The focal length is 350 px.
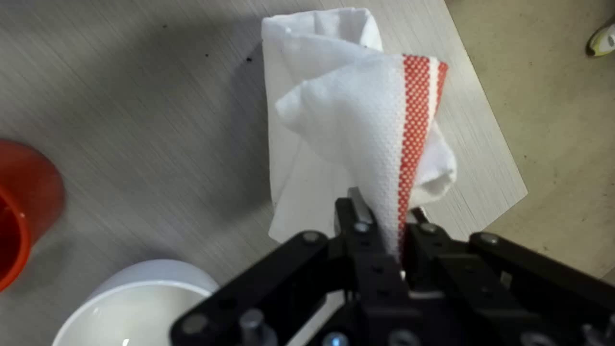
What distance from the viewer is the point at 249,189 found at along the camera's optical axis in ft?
1.02

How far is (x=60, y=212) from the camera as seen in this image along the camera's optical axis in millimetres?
275

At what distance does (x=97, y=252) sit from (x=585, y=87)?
76.42 inches

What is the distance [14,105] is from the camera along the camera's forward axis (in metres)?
0.25

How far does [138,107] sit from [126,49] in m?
0.04

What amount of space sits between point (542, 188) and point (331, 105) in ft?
6.19

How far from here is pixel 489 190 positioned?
37.8 centimetres

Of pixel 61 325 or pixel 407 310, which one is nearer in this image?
pixel 407 310

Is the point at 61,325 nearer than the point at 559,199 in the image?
Yes

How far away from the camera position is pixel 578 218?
1.77 m

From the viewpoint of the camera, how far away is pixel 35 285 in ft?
0.95

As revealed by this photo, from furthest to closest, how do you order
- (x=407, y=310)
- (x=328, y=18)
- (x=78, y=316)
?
(x=78, y=316) > (x=328, y=18) > (x=407, y=310)

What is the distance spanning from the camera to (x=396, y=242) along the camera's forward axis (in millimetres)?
131

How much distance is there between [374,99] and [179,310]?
0.28 metres

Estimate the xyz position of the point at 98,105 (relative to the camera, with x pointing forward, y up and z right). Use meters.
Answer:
(0.263, 0.052, -0.156)

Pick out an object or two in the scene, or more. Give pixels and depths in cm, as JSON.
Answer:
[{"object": "red cup", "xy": [36, 192], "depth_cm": 22.9}, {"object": "white tea towel", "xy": [346, 116], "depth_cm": 13.3}, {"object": "white bowl", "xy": [139, 307], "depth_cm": 30.2}]

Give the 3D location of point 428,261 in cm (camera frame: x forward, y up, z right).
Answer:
(11.5, -2.8, 3.9)

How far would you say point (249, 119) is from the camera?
29.4 cm
